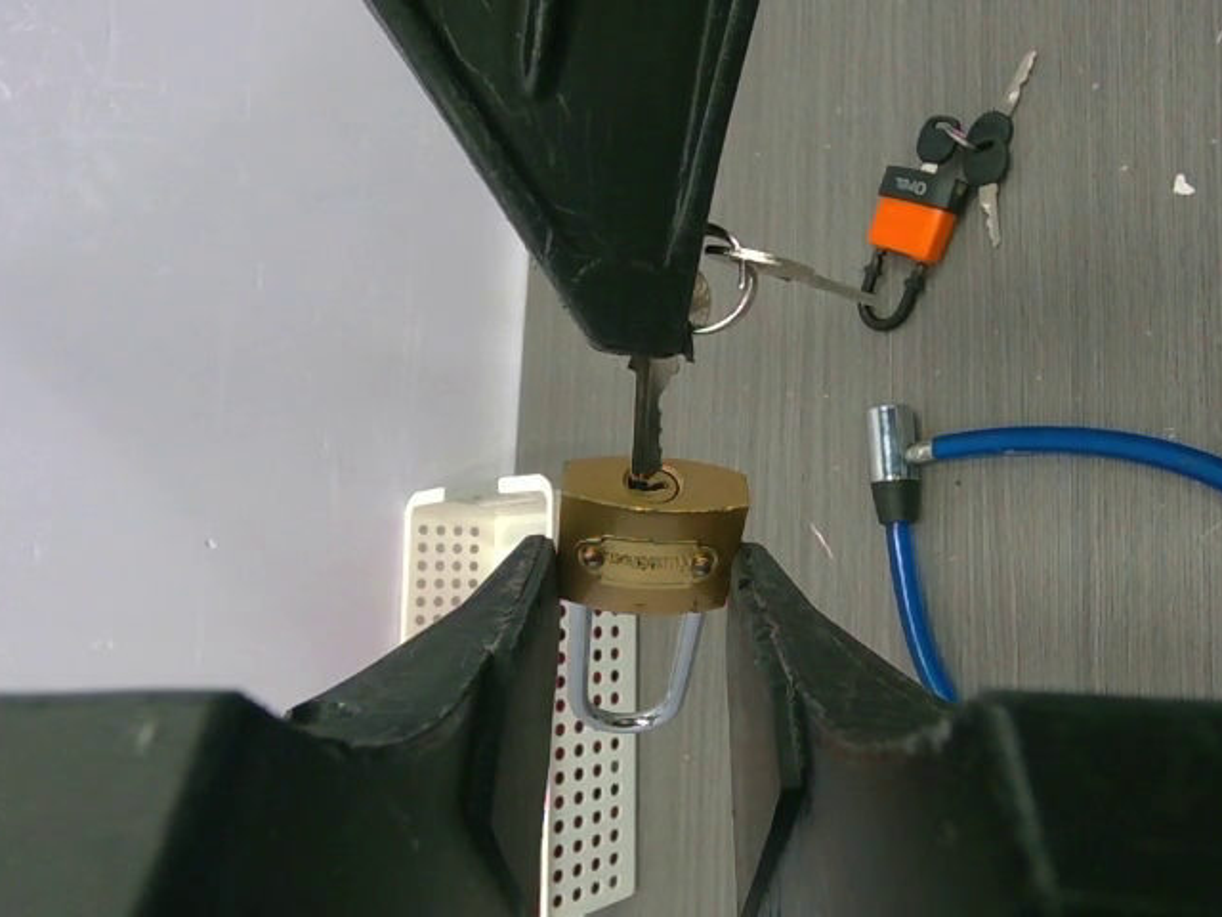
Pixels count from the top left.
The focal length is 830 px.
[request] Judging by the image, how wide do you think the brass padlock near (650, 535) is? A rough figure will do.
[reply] approx. 3 centimetres
